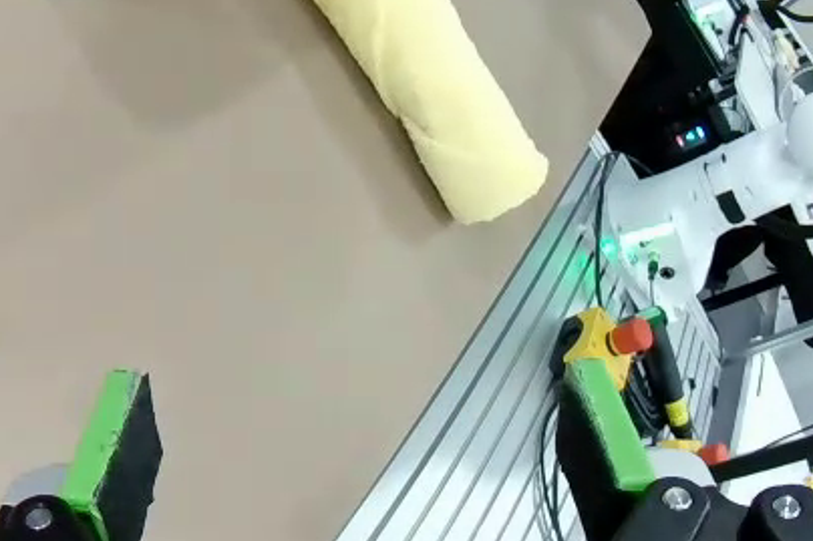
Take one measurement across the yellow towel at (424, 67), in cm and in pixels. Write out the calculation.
Physical span ≈ 7.1 cm
Edge pixels: (381, 95), (469, 39)
Span in the image = √((469 − 381)² + (95 − 39)²) = 104 px
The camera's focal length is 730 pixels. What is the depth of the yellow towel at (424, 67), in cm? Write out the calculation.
Depth = focal length × physical span / span in the image = 730 × 7.1 / 104 = 49.8 cm
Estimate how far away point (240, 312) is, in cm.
36.9
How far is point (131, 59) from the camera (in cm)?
38.3
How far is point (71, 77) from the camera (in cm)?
35.3
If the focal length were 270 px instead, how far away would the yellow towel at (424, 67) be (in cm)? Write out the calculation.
Depth = focal length × physical span / span in the image = 270 × 7.1 / 104 = 18.4 cm
